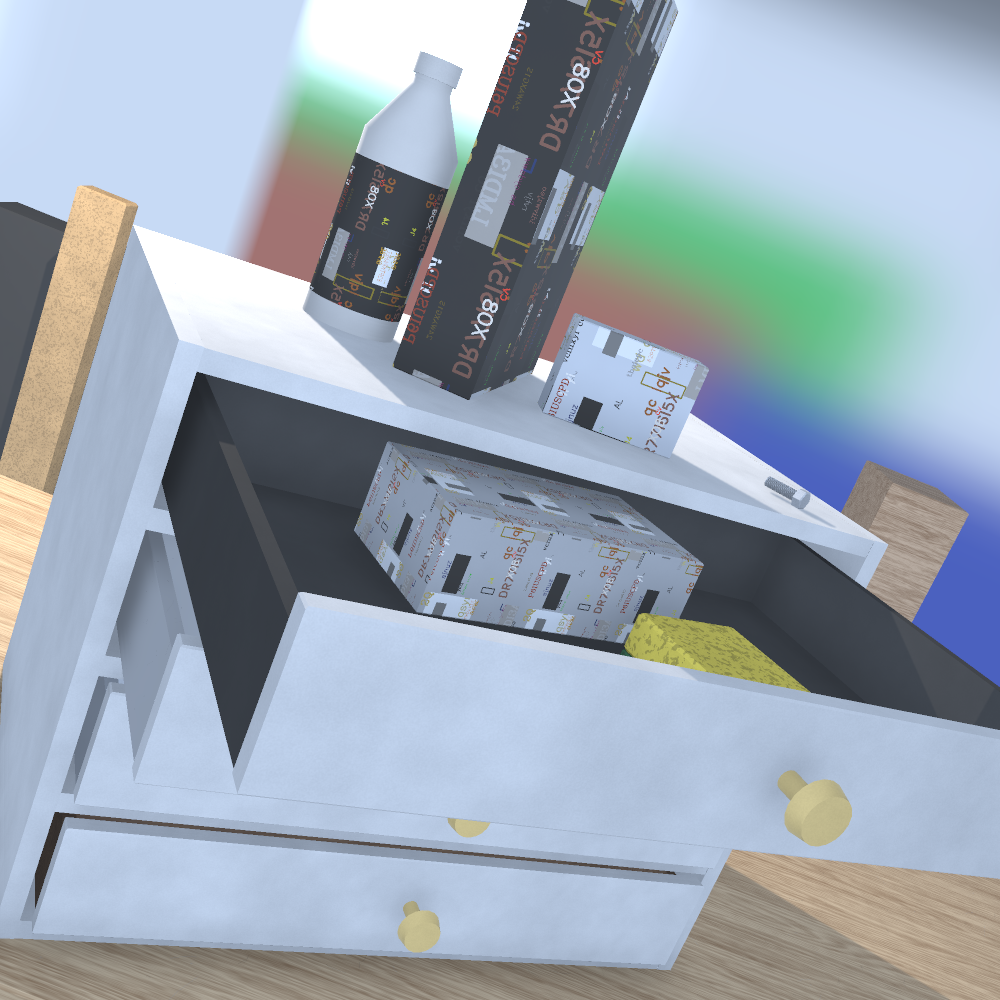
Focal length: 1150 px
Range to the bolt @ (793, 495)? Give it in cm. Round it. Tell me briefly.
I'd say 79cm.

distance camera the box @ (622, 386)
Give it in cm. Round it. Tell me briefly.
It's roughly 76cm from the lens.

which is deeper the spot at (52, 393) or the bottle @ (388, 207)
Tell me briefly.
It's the spot at (52, 393).

